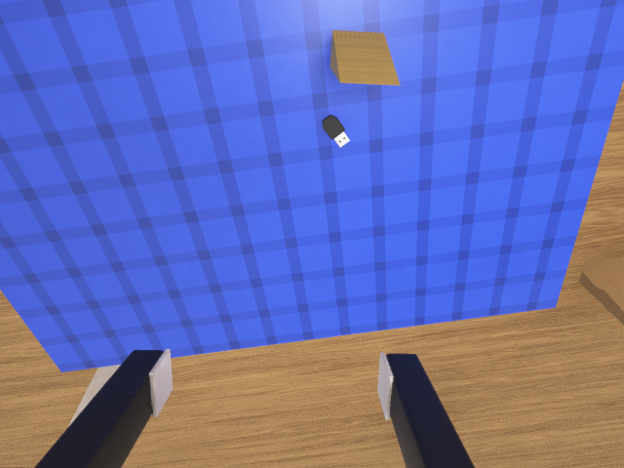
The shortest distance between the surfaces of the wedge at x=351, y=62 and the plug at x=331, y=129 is 4 centimeters.
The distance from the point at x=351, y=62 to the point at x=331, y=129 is 8 centimeters.
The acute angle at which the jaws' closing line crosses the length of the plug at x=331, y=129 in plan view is 52 deg.
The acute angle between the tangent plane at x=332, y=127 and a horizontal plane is 1 deg.
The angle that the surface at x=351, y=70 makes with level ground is 69 deg.
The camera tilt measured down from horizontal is 58 deg.
